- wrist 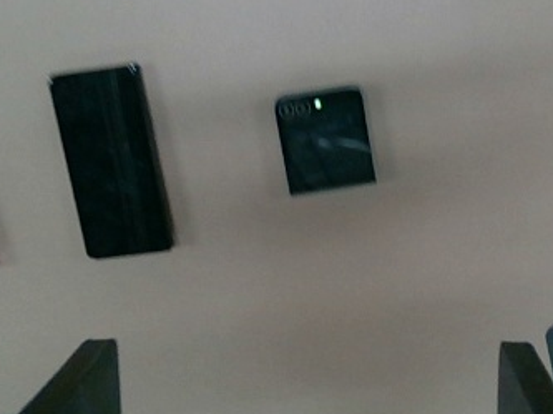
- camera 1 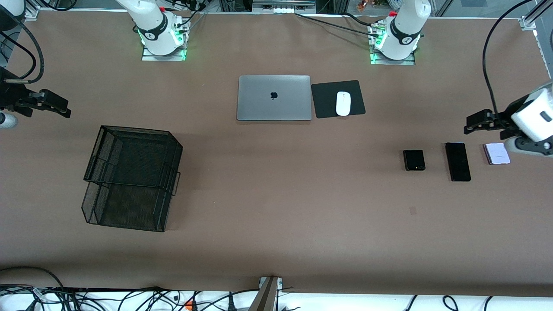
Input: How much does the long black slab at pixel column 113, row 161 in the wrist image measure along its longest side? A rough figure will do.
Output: 158 mm
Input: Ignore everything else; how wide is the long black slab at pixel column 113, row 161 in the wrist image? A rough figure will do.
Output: 74 mm
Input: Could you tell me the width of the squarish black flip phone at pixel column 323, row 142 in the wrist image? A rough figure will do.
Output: 70 mm
